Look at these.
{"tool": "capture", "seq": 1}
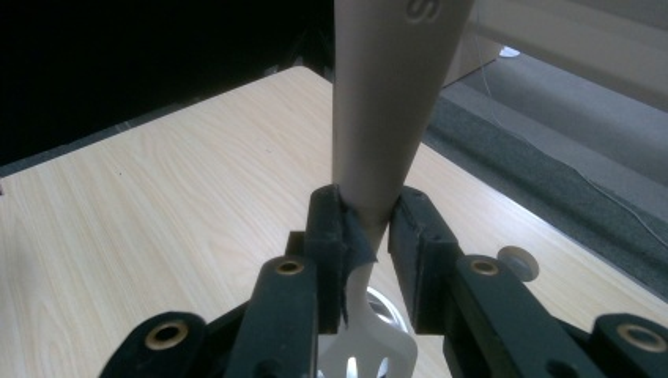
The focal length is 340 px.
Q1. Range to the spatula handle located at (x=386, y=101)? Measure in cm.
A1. 6.6 centimeters

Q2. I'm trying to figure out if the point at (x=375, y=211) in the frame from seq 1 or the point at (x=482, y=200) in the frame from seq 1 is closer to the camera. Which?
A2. the point at (x=375, y=211) in the frame from seq 1

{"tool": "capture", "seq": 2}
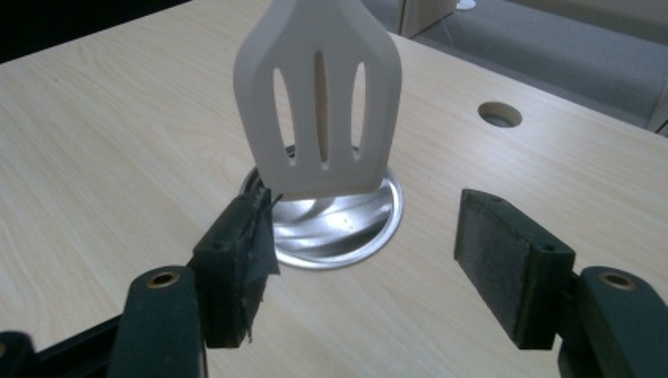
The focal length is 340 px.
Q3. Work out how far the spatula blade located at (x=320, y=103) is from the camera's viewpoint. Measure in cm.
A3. 15.8 centimeters

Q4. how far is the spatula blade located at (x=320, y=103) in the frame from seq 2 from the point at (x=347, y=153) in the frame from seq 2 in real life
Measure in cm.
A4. 2.9 centimeters

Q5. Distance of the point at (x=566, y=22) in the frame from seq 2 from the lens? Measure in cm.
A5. 210.5 centimeters

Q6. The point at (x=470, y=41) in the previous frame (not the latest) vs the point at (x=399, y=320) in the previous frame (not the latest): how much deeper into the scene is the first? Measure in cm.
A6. 144.6 centimeters

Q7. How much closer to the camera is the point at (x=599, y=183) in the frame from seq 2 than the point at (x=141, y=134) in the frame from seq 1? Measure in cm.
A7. 21.3 centimeters

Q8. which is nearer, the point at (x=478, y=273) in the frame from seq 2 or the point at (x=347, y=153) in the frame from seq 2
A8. the point at (x=478, y=273) in the frame from seq 2

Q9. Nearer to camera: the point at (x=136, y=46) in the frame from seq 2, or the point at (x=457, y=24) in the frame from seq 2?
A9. the point at (x=136, y=46) in the frame from seq 2

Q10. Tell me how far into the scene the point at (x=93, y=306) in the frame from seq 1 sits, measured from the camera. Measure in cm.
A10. 36.2 centimeters

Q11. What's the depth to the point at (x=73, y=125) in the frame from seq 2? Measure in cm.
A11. 37.5 centimeters

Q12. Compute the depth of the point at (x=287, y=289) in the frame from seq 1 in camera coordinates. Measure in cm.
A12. 6.4 centimeters

